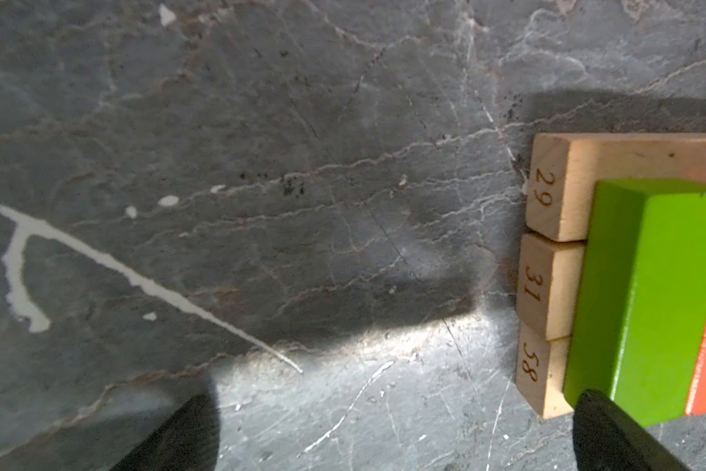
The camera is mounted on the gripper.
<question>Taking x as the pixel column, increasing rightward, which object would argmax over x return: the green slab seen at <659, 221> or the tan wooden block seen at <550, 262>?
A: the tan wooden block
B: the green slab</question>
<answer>B</answer>
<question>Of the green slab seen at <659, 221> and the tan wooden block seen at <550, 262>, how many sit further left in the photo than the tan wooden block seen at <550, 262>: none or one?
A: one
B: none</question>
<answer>B</answer>
